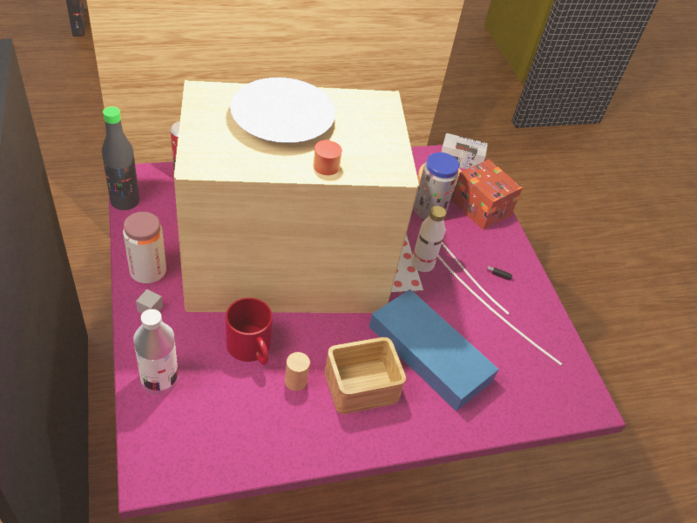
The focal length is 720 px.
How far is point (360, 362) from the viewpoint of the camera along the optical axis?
51.91 inches

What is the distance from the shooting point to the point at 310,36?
1.795 m

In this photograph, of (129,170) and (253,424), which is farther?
(129,170)

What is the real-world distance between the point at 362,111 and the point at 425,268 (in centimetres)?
37.2

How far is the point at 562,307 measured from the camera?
1.475 meters

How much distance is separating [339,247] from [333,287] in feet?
0.361

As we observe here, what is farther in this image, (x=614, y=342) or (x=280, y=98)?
(x=614, y=342)

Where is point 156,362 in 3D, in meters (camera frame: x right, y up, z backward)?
(-0.308, -0.161, -1.159)

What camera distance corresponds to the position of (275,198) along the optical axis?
45.38 inches

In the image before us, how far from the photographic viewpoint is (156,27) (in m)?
1.683

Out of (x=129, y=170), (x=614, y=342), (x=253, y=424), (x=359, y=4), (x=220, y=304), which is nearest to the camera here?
(x=253, y=424)

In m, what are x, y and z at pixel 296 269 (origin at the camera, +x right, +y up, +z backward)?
(-0.093, -0.015, -1.289)

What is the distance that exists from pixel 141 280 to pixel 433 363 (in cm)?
57.1

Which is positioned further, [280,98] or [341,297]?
[341,297]

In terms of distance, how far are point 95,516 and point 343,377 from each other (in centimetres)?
81.8

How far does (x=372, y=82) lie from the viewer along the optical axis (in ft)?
6.385

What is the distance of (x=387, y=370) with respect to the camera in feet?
4.305

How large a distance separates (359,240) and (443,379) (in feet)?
0.945

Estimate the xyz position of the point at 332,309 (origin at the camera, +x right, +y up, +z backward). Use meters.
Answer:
(-0.031, -0.093, -1.387)

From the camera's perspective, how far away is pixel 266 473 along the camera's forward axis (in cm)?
116.4

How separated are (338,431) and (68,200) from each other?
60.25 inches

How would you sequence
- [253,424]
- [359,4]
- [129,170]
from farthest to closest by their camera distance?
1. [359,4]
2. [129,170]
3. [253,424]

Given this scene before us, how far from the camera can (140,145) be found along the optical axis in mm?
1926
